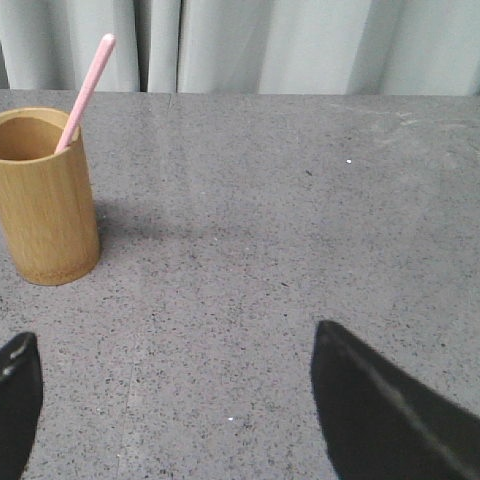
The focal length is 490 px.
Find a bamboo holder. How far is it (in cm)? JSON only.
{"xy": [39, 189], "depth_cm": 35.2}
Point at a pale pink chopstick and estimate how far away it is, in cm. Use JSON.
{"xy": [108, 40], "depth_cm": 28.8}
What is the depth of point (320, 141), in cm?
59.3
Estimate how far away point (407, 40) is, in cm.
66.0
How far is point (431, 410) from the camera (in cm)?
7.6
